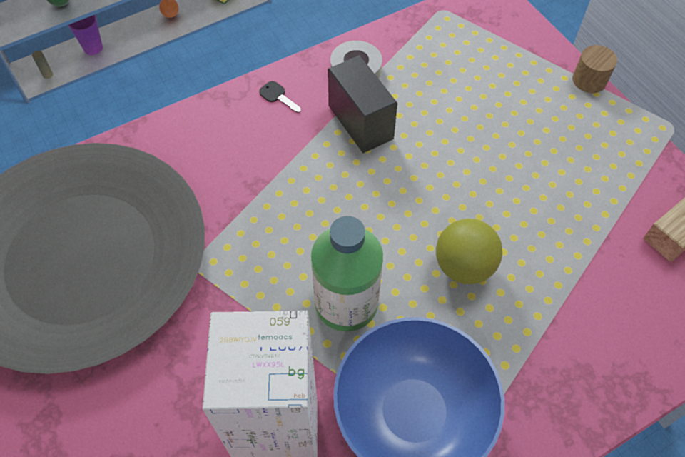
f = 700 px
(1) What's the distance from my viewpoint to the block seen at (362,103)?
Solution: About 0.759 m
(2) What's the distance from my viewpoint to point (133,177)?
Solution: About 0.776 m
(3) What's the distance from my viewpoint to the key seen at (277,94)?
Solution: About 0.850 m
